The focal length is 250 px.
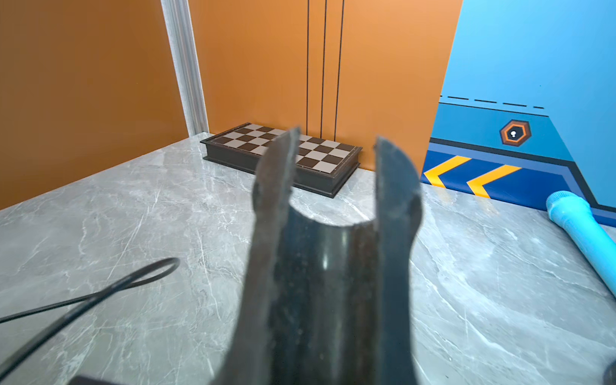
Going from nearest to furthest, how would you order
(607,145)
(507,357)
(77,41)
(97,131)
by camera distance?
(507,357), (607,145), (77,41), (97,131)

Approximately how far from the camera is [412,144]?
516 millimetres

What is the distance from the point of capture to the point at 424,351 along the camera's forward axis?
23.7cm

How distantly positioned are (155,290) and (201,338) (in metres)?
0.085

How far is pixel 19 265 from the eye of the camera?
0.323 m

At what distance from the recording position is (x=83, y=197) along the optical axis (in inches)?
17.53

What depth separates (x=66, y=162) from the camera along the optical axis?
50.8 cm

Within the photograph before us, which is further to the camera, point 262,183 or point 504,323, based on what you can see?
point 504,323

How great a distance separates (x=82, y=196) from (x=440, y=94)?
0.648 meters

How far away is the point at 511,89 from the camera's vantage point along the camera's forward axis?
1.330ft

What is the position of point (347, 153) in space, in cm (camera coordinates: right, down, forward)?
(8.2, -7.6, 52.0)

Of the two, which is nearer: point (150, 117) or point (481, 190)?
point (481, 190)

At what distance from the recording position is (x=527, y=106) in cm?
40.6

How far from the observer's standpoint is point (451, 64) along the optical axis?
0.428 meters

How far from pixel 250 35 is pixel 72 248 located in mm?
487

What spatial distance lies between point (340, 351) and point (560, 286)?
38.5 cm

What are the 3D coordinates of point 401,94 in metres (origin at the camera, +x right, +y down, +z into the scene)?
(0.185, -0.179, 0.485)
